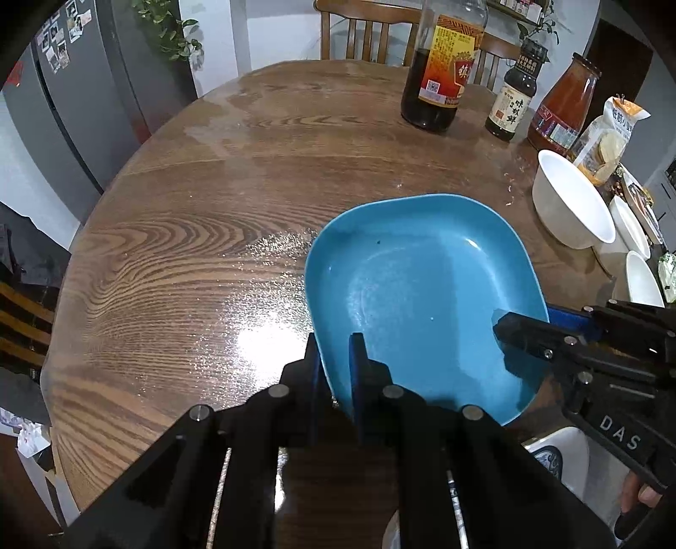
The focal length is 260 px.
From where the picture was taken, the round wooden table near (211, 211) is about seventeen centimetres away.
From where the picture was taken, the vinegar bottle near (440, 72) is about eighteen centimetres away.
From where the picture was taken, the blue oval plate near (423, 292) is about fourteen centimetres away.
